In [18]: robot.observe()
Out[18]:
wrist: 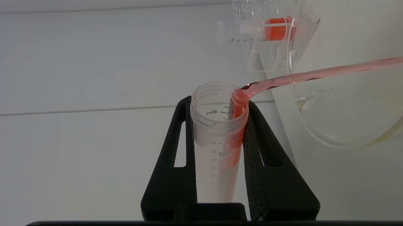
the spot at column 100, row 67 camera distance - 495 millimeters.
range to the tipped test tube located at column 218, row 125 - 107 millimeters.
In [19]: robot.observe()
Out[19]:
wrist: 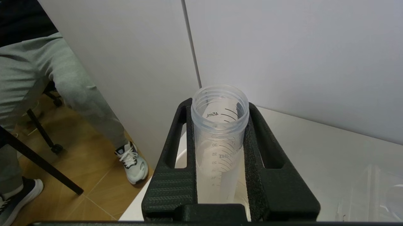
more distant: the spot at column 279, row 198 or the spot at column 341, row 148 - The spot at column 341, row 148.
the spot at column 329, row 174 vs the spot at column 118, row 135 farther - The spot at column 118, row 135.
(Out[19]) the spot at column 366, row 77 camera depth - 226 millimeters.
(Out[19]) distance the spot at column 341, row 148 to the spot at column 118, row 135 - 1035 millimeters.
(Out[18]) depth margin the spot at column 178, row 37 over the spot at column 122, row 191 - 225 millimeters.
